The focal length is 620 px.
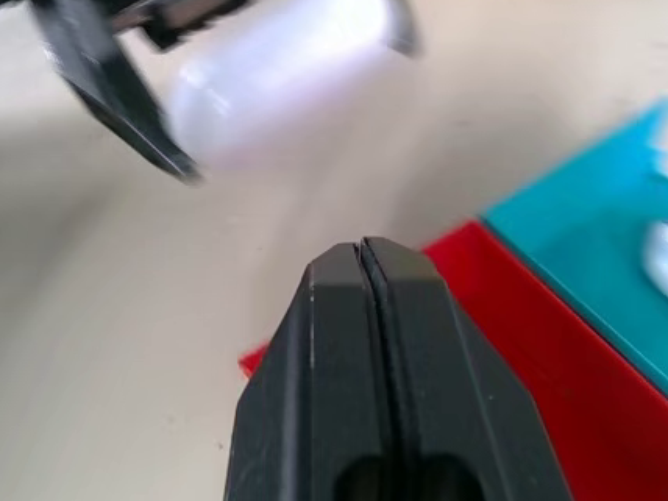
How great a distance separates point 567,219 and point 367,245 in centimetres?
12.3

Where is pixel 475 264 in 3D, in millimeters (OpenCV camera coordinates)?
(40, 4, 177)

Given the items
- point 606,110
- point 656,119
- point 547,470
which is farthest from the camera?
point 606,110

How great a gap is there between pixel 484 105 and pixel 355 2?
0.117 meters

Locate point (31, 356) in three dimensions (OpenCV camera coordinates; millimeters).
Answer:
(-105, 37, 213)

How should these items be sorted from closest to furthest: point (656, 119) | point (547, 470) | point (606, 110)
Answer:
point (547, 470) → point (656, 119) → point (606, 110)

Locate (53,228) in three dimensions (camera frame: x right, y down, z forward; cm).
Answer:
(-11.5, -0.9, 24.9)

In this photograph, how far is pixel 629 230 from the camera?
196mm

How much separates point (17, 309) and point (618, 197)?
8.51 inches

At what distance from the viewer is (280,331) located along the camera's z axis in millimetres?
74

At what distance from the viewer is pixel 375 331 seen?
0.072m

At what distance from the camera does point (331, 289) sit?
76mm

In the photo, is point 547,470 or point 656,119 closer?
point 547,470

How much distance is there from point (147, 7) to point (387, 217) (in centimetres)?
10.5

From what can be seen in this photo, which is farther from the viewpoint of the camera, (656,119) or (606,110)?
(606,110)

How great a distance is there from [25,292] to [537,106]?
8.29 inches

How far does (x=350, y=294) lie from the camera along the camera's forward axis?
0.075m

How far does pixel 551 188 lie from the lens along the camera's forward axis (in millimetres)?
178

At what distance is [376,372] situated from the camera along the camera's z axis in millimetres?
67

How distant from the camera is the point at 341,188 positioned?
0.765 ft

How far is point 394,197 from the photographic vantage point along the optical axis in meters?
0.226

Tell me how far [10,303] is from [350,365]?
206mm

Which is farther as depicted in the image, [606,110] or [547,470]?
[606,110]
